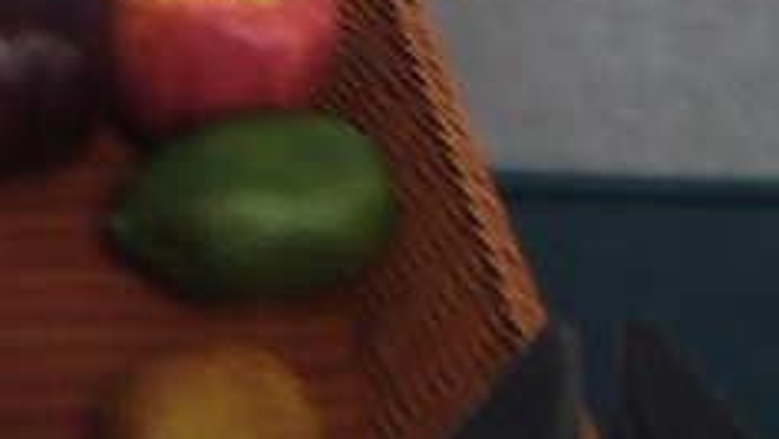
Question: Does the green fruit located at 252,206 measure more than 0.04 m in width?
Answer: Yes

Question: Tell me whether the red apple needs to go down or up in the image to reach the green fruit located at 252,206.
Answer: down

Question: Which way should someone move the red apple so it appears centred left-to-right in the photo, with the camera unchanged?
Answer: right

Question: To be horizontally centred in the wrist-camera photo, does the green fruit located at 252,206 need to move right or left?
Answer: right

